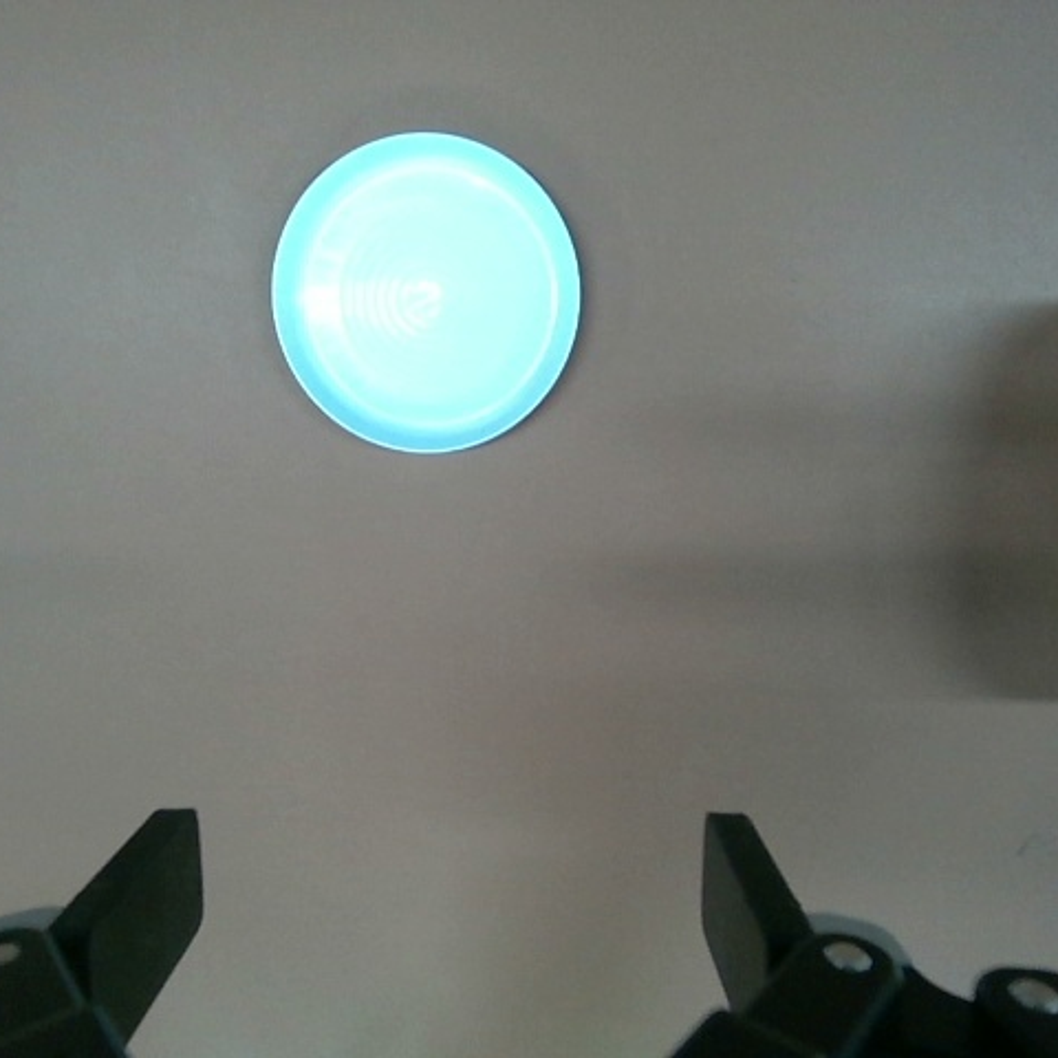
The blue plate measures 18.7 cm across.
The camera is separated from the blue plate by 52.2 cm.
